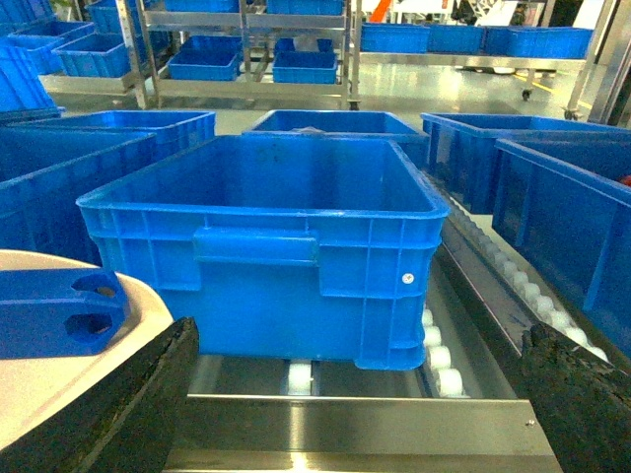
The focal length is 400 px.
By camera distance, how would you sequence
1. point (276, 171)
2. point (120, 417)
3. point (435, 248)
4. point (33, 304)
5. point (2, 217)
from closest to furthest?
1. point (120, 417)
2. point (33, 304)
3. point (435, 248)
4. point (2, 217)
5. point (276, 171)

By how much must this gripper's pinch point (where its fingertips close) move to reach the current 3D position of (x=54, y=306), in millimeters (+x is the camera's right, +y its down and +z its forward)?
(-173, 14, 138)

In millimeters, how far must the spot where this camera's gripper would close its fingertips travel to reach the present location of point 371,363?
291

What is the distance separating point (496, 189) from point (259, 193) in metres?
0.46

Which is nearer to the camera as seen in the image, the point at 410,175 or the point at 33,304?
the point at 33,304

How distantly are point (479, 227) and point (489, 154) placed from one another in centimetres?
15.8

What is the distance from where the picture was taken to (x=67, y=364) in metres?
0.25

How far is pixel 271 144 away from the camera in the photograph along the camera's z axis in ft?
2.34

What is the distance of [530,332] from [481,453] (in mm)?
316

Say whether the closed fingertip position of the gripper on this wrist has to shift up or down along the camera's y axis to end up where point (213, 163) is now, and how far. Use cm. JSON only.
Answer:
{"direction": "up", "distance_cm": 16.3}

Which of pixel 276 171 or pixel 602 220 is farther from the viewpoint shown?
pixel 276 171

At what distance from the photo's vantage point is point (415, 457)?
1.143 ft

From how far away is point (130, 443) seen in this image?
71mm

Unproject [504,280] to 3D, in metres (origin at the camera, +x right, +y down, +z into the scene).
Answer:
(0.276, 0.052, 0.601)

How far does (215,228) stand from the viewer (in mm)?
323

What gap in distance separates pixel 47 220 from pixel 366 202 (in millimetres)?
498

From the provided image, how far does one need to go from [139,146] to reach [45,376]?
0.51 m

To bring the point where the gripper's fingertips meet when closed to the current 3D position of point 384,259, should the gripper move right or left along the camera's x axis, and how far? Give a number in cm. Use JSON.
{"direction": "right", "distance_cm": 4.2}

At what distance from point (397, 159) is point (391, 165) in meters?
0.06

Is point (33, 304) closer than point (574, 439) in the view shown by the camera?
No

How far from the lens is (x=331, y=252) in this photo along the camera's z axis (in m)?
0.33

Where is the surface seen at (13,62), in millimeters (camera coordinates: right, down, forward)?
(-792, -472, 1001)

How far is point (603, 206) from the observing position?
45.2 centimetres

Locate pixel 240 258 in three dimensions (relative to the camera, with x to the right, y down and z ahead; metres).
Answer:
(-0.068, 0.010, 0.320)

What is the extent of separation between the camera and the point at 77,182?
49.3cm

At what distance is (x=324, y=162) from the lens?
72.2cm

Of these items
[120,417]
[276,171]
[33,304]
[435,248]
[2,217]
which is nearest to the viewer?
[120,417]
